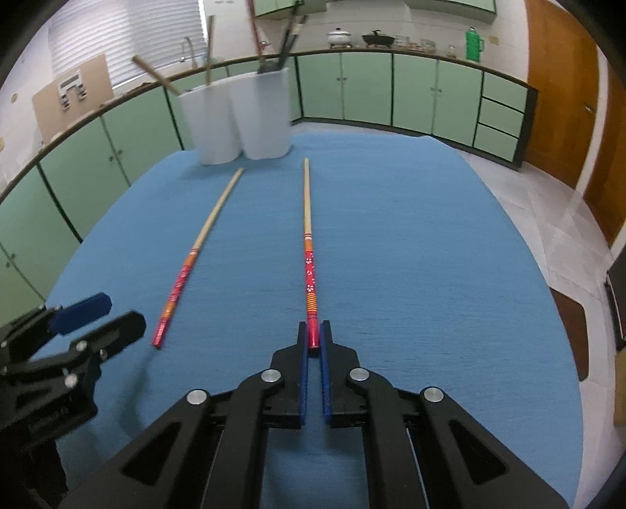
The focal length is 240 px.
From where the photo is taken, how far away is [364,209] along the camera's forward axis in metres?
0.203

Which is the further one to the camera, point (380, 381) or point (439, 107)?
point (439, 107)

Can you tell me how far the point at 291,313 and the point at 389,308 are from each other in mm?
58

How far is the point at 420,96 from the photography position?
1.435 metres

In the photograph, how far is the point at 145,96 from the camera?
0.864m

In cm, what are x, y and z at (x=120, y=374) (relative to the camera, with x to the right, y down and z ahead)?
(-13.4, 7.5, 11.4)

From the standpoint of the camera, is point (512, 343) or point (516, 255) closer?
point (512, 343)

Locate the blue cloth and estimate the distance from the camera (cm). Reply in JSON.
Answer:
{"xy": [430, 255], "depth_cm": 16.2}

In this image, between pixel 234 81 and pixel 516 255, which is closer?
pixel 516 255

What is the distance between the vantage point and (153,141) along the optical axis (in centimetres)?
106.4

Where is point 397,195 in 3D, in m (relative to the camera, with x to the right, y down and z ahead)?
(0.082, -0.068, 0.216)

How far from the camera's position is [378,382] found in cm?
7.2

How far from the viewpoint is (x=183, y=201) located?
25.2 centimetres

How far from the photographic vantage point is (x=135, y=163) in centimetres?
102.8

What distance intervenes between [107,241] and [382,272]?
12.64 inches

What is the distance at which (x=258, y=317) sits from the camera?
141 millimetres

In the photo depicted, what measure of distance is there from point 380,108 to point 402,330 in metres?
2.183

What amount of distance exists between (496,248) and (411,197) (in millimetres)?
96
